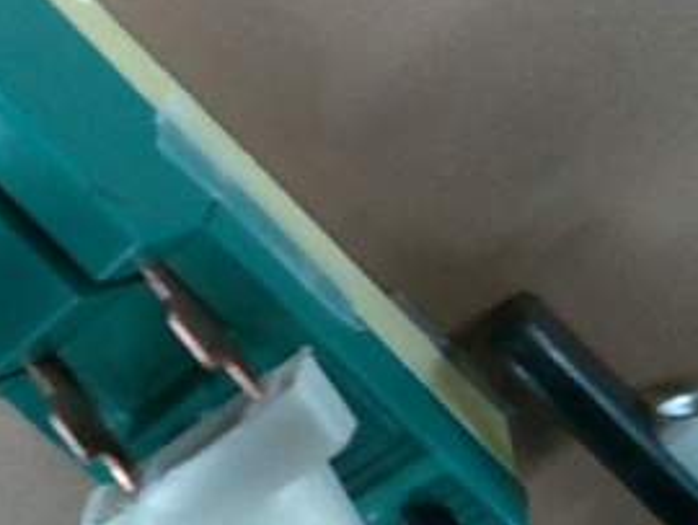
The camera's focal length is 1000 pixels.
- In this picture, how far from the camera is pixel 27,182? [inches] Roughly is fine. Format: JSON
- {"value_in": 4}
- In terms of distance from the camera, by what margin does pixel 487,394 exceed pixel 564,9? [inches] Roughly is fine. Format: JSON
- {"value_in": 1}
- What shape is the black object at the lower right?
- Long and straight with a rounded end
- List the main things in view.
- Green part, yellow strip, two copper-coloured pins, white piece, black bar, brown surface
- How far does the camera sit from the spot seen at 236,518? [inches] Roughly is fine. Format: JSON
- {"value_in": 5}
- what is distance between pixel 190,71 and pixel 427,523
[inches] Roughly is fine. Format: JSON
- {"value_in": 3}
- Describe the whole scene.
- A close-up, slightly blurry view shows part of a green object with a pale yellow strip along its edge and two copper-coloured metal pins meeting a white piece. A black bar-shaped object lies to the right. The surface behind them is plain brown.
